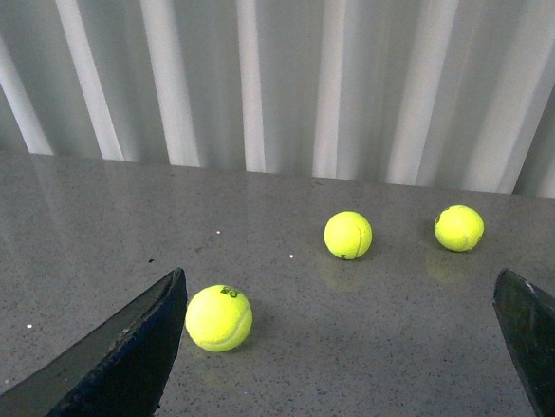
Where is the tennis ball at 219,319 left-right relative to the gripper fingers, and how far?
Left 9.0 cm.
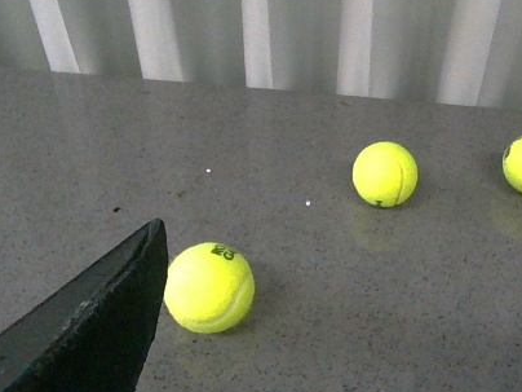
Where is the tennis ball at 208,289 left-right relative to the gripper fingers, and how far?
Left 9.2 cm.
